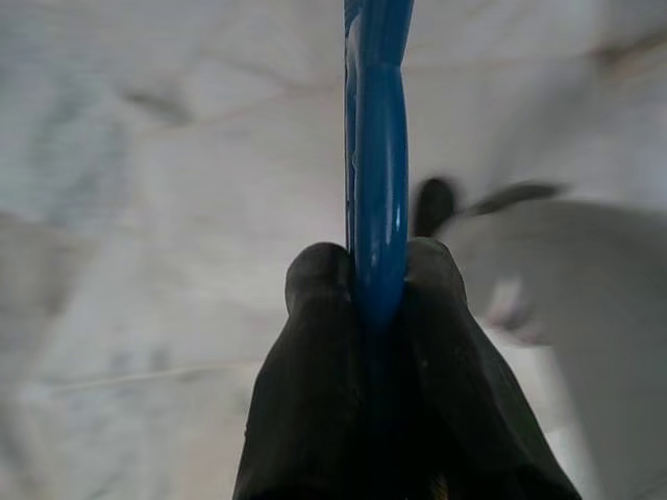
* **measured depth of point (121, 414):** 75.7 centimetres
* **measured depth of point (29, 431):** 78.8 centimetres
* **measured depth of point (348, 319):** 6.8 centimetres
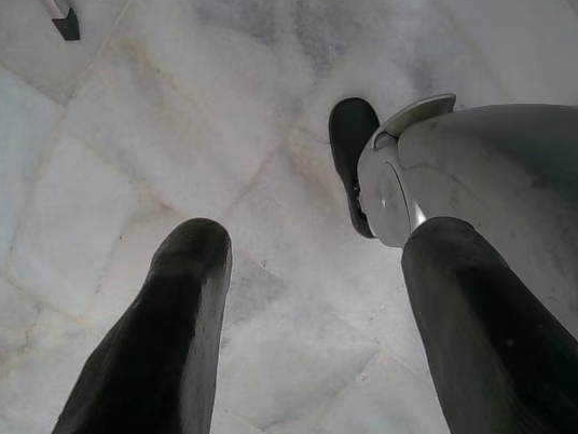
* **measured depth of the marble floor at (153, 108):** 58.3 centimetres
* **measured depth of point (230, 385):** 67.2 centimetres
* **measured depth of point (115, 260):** 63.9 centimetres
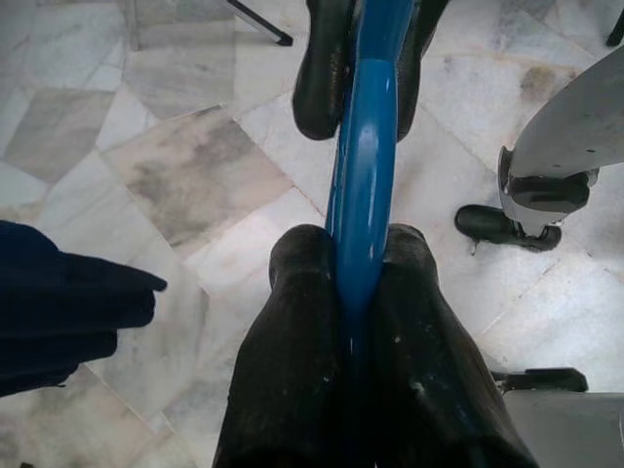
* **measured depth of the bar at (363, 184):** 7.3 centimetres
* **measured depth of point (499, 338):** 71.4 centimetres
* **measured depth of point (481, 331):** 71.5 centimetres
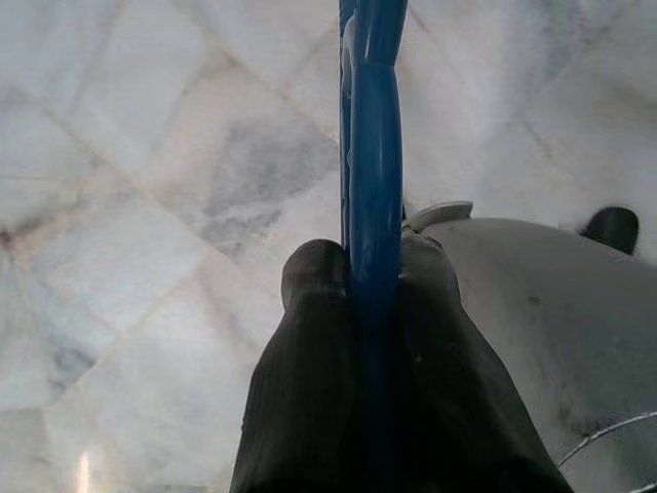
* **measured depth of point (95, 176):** 63.6 centimetres
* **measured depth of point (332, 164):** 59.4 centimetres
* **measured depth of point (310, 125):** 59.0 centimetres
